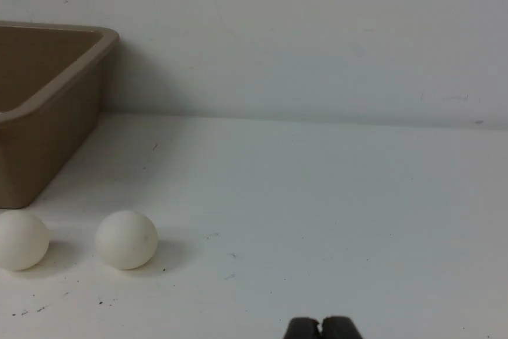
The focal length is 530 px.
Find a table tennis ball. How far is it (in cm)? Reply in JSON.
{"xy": [127, 238], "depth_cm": 34.6}
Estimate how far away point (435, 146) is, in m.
0.542
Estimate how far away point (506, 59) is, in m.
0.542
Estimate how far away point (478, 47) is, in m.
0.536
